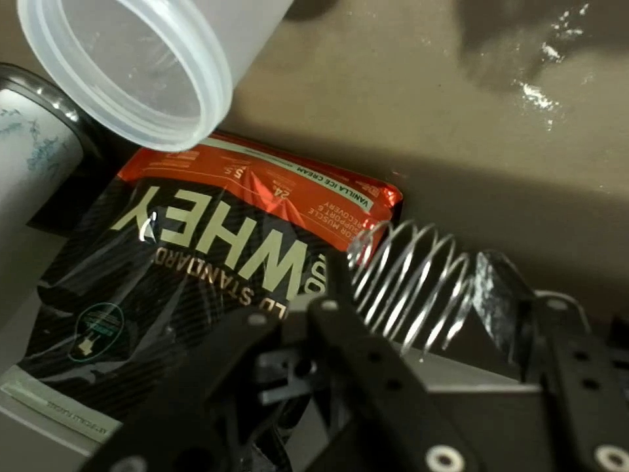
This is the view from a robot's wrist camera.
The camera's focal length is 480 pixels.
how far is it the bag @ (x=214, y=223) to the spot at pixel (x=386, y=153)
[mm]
roughly 174 millimetres
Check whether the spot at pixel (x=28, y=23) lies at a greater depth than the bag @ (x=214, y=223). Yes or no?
No
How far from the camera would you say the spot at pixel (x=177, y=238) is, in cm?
Depth: 43.3 centimetres.
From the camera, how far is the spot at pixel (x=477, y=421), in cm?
8.7 centimetres from the camera.
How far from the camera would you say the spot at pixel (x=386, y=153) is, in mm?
The spot at pixel (x=386, y=153) sits about 455 millimetres away.
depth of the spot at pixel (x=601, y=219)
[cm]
Looks like 41.2 centimetres.
